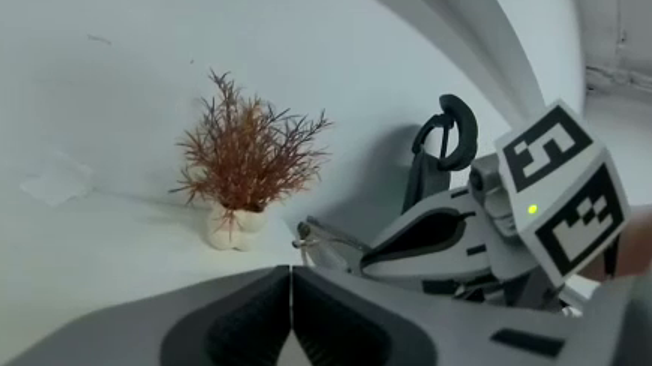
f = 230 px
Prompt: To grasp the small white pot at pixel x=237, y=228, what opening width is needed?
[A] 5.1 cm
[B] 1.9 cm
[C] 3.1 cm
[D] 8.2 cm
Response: D

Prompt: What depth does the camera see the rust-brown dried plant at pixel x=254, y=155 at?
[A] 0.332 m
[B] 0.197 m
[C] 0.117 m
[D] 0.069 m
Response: A

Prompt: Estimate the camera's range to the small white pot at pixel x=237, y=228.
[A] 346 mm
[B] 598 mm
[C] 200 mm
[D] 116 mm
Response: A

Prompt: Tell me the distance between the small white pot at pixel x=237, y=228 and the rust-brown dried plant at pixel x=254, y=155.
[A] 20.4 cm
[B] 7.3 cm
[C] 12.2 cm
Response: C

